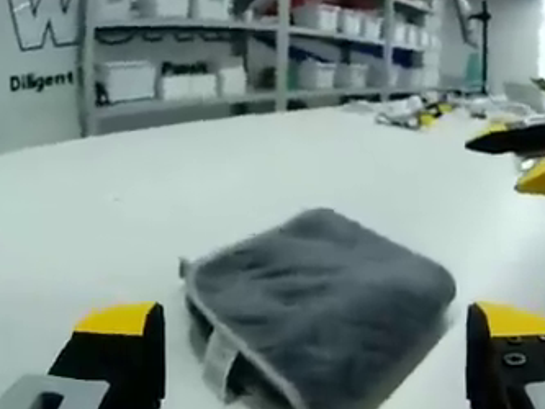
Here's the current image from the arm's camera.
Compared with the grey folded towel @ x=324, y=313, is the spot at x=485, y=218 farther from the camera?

Yes

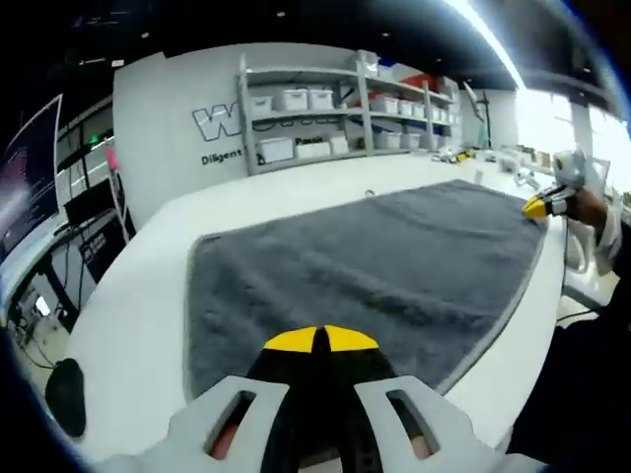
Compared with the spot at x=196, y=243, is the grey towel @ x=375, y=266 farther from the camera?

No

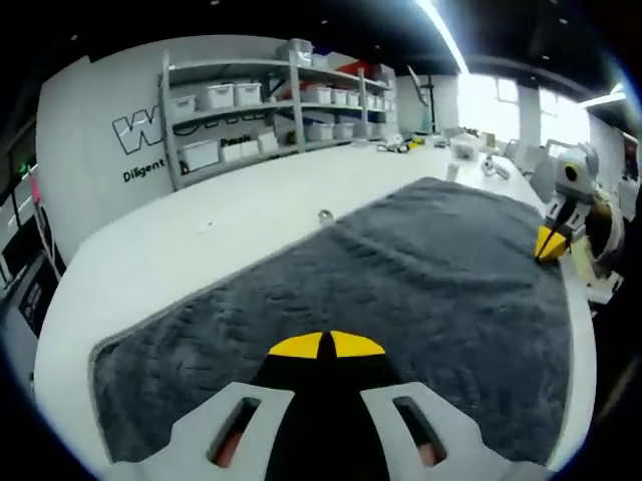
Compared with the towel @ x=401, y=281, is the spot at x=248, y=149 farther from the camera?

Yes

